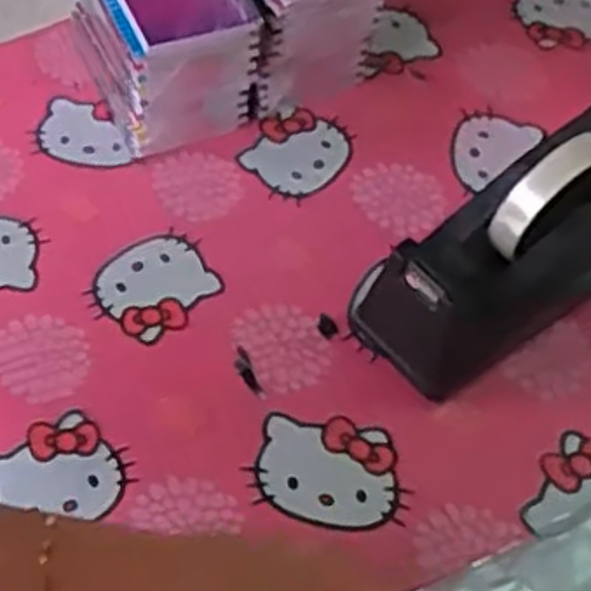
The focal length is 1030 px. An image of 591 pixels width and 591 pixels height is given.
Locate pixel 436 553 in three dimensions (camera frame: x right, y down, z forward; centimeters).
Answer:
(7.8, 14.6, 60.7)

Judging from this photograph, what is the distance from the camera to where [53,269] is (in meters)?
0.699

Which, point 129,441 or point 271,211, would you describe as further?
point 271,211

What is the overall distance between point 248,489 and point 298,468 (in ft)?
0.112

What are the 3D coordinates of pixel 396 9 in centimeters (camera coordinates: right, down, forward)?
(8.2, -23.8, 87.7)

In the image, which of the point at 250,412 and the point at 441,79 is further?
the point at 441,79

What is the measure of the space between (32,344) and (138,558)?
0.236 m

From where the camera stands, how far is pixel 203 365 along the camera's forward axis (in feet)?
2.190

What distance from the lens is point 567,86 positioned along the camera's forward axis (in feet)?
2.770

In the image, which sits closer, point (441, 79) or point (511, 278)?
point (511, 278)

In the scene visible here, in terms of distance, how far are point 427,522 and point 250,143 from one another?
32.3cm

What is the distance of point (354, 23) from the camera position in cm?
76.7

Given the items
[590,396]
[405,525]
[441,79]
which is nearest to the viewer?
[405,525]

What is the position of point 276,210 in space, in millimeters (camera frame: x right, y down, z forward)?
(-15, -62, 749)

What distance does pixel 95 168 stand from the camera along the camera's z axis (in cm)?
76.0

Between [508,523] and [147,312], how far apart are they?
10.13 inches

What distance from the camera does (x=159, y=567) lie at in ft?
1.543

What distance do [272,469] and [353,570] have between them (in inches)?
5.13

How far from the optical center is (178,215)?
736mm

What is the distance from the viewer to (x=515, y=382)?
0.677 m

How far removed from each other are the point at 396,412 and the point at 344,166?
0.208 m

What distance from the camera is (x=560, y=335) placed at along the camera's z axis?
70.2 centimetres

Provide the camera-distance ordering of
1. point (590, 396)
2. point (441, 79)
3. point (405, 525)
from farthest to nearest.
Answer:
point (441, 79), point (590, 396), point (405, 525)
